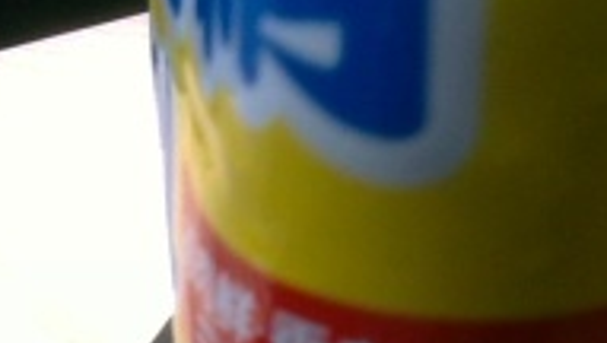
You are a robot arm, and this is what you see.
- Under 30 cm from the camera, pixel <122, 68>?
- no
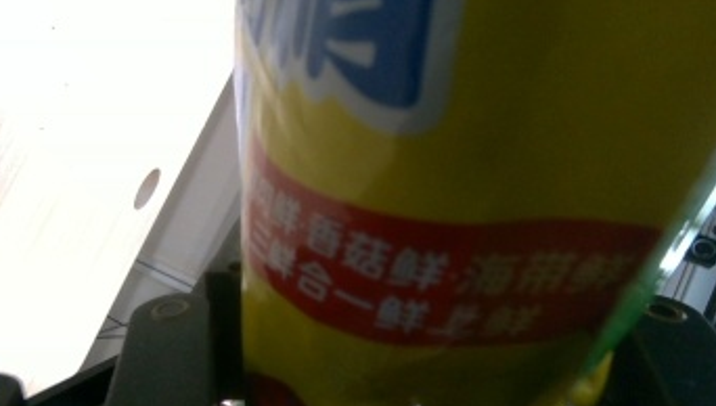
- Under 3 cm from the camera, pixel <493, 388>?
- no
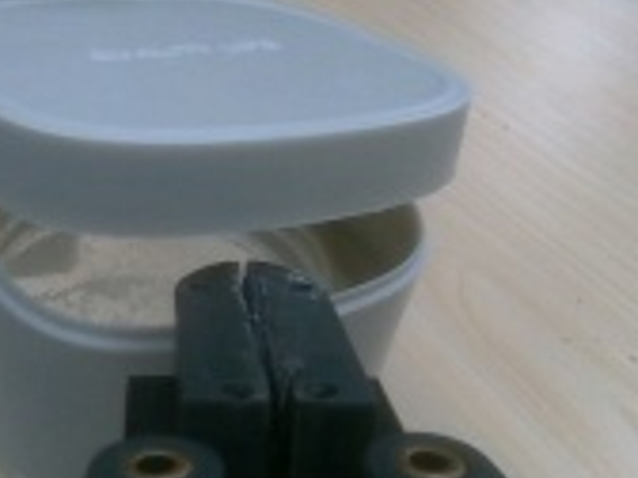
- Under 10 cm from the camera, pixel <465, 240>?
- no
